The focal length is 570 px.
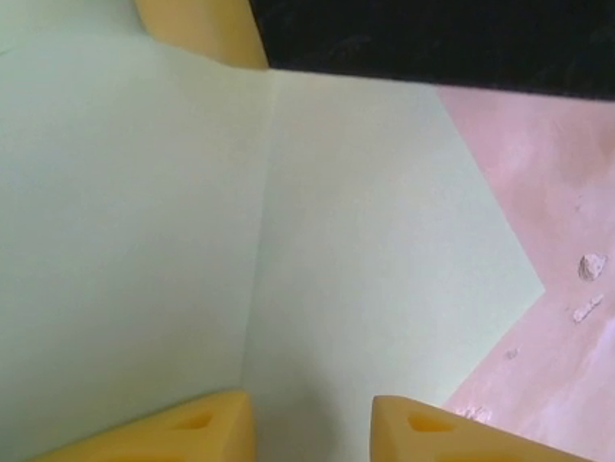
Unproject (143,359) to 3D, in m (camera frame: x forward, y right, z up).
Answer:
(0.088, -0.025, -0.020)

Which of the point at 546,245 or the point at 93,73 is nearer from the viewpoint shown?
the point at 93,73

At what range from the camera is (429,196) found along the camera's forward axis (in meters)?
0.111

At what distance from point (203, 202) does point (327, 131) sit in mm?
26

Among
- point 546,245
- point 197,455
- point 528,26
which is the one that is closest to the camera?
point 528,26

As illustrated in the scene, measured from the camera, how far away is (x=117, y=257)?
0.086 metres

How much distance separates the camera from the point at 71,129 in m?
0.082

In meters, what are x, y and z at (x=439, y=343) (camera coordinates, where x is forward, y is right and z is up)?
(0.113, 0.026, -0.022)

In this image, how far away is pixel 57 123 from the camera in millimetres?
81

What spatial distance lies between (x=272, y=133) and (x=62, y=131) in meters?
0.033

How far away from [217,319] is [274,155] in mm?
29

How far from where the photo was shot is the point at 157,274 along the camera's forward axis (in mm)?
88

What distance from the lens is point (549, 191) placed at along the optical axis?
4.96 inches

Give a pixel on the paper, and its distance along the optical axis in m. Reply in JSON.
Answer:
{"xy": [143, 238], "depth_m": 0.087}

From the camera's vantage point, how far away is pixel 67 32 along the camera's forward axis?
8.2 cm

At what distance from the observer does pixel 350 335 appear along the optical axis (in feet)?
0.342

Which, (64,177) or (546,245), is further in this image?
(546,245)

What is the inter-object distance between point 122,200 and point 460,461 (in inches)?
2.33
